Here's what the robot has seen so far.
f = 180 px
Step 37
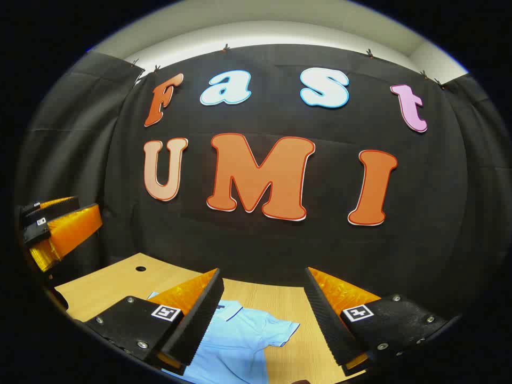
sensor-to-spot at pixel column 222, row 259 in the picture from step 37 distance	0.622 metres
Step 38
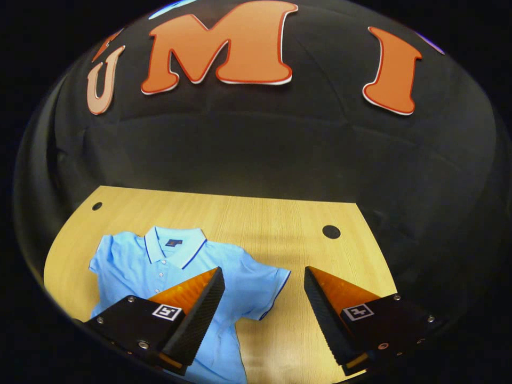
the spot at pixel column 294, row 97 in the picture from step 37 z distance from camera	0.530 metres
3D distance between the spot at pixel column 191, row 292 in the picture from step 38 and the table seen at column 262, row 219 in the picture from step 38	0.354 metres
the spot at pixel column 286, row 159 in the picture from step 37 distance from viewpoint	0.539 metres
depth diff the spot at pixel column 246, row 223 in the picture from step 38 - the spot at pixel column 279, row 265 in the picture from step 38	0.103 metres
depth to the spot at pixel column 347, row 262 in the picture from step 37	0.534 metres
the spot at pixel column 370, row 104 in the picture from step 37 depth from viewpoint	0.472 metres
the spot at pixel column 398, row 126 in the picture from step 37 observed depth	0.451 metres
